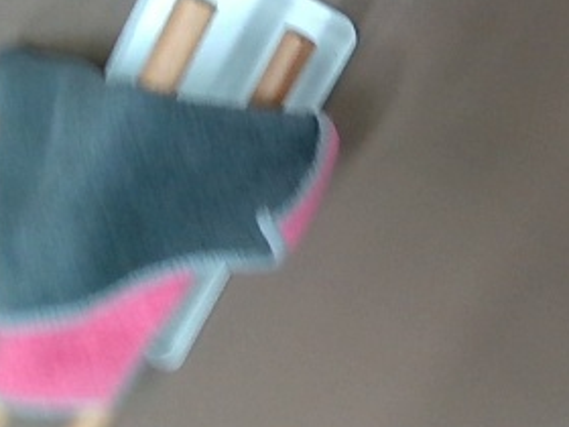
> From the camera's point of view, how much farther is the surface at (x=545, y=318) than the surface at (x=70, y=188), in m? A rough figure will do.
~0.16 m
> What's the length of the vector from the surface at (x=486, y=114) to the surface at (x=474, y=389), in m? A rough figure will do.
~0.19 m
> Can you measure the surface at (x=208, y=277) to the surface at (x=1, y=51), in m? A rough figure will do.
~0.16 m
